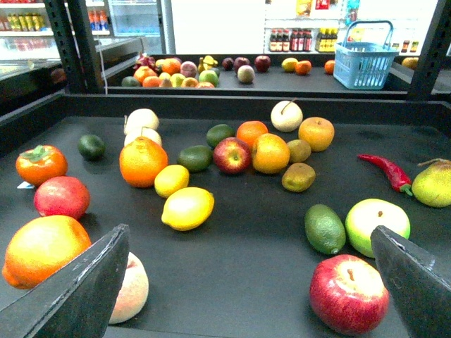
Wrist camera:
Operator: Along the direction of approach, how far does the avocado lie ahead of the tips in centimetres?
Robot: About 24.7 centimeters
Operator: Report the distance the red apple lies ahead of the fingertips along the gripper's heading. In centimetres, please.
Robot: About 11.0 centimeters
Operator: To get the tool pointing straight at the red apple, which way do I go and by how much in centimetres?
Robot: Right: 11.9 centimeters; down: 18.3 centimeters
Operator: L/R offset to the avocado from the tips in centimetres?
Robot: Right: 13.9 centimeters
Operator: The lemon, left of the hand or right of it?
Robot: Left
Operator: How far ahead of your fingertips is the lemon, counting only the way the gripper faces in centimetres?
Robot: About 29.7 centimeters
